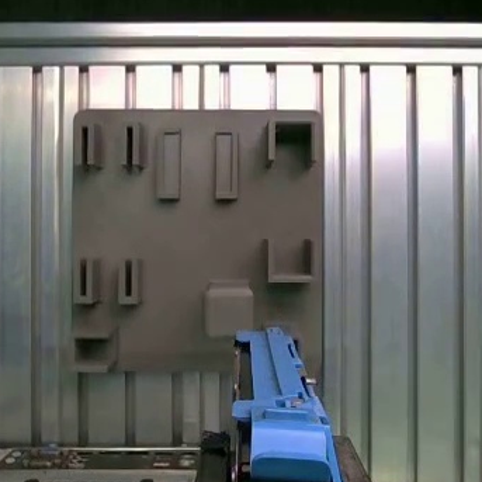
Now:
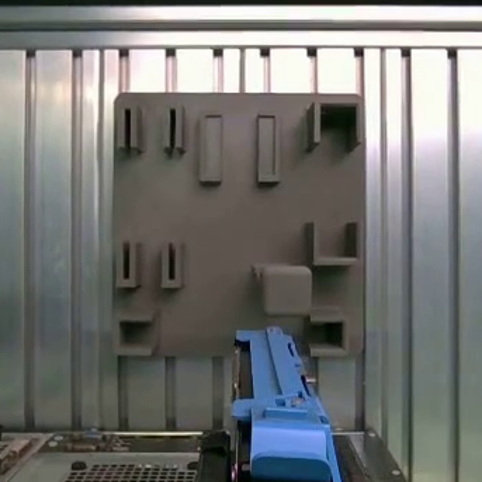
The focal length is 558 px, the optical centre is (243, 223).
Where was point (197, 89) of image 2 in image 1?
[156, 105]
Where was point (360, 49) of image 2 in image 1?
[319, 66]
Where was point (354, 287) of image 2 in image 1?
[311, 304]
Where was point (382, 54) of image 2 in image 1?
[341, 70]
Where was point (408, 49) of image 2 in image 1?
[367, 66]
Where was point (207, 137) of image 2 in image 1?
[165, 153]
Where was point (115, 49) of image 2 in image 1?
[75, 66]
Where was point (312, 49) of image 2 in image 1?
[271, 66]
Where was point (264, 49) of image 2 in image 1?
[224, 66]
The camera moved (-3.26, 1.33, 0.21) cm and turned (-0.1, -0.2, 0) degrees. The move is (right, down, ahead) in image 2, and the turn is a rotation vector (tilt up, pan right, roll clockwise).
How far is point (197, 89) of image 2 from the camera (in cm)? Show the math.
Match in image 1: (156, 105)
Lens distortion: small
With the camera's turn undone = (156, 105) rotated by (0.1, 0.2, 0) degrees = (158, 104)
Parallax in x = 158 - 197 = -39 px
Pixels from centre = 158 - 243 = -85 px
Depth = (focal length * move right - pixels from centre * move ahead) / parallax = (558 * (-3.26) - (-85) * 0.21) / (-39) = (-1819.08 - (-17.85)) / (-39) = -1801.23 / (-39) = 46.2 cm
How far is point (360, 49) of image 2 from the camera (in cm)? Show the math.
Match in image 1: (319, 66)
Lens distortion: small
With the camera's turn undone = (319, 66) rotated by (0.1, 0.2, 0) degrees = (321, 65)
Parallax in x = 321 - 360 = -39 px
Pixels from centre = 321 - 243 = 78 px
Depth = (focal length * move right - pixels from centre * move ahead) / parallax = (558 * (-3.26) - 78 * 0.21) / (-39) = (-1819.08 - 16.38) / (-39) = -1835.46 / (-39) = 47.1 cm
